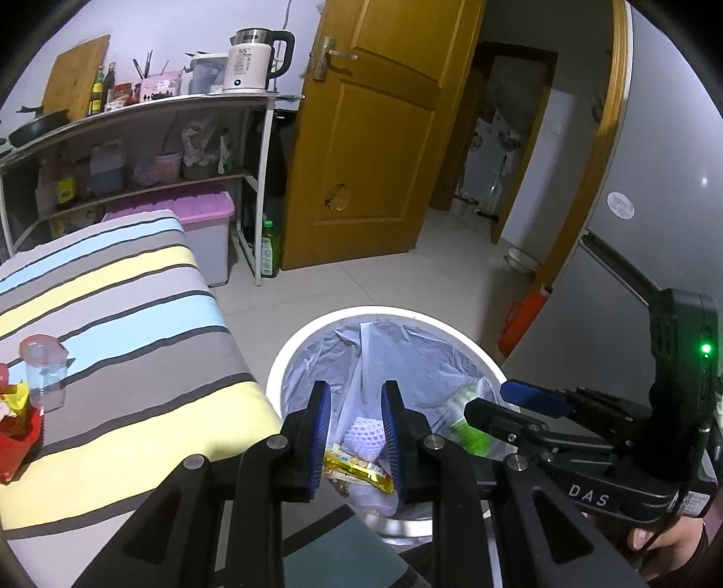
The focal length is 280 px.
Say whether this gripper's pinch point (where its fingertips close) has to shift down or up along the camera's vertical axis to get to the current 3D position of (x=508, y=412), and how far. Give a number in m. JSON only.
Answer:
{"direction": "down", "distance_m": 0.020}

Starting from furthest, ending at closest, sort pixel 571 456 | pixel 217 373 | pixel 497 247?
pixel 497 247, pixel 217 373, pixel 571 456

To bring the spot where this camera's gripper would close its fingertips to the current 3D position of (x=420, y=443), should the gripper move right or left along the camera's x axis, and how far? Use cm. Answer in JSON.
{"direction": "right", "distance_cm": 1.9}

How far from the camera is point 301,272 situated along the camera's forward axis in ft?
3.926

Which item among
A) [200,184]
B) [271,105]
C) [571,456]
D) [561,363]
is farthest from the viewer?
[200,184]

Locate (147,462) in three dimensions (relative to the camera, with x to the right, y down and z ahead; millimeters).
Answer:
(-115, 80, 102)

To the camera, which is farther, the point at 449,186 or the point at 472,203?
the point at 472,203

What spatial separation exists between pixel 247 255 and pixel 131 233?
91.9 cm

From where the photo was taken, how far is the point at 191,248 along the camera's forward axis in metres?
0.824

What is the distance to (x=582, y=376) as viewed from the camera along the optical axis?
16.91 inches

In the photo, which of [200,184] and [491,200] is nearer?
[200,184]

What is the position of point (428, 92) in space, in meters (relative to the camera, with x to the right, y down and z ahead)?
(0.318, -1.011, 0.925)

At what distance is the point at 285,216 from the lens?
39.95 inches

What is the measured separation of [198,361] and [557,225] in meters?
2.467

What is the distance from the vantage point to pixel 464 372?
12.20 inches

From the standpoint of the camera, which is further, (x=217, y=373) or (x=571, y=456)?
(x=217, y=373)

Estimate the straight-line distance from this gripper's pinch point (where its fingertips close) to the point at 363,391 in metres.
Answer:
0.230

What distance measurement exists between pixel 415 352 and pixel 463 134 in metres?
2.821

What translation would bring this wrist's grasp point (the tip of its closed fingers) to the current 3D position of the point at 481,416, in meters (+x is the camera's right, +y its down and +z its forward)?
(0.073, 0.025, 0.015)

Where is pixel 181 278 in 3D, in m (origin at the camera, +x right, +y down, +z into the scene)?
(-0.168, -0.036, 0.223)

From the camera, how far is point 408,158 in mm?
1151

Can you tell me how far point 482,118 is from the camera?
2.210 meters

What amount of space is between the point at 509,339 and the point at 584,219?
0.586m

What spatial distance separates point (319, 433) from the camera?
0.088m

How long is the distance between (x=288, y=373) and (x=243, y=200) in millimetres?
1182

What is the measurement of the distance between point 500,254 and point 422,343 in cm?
215.0

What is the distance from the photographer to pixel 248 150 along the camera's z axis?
3.195 feet
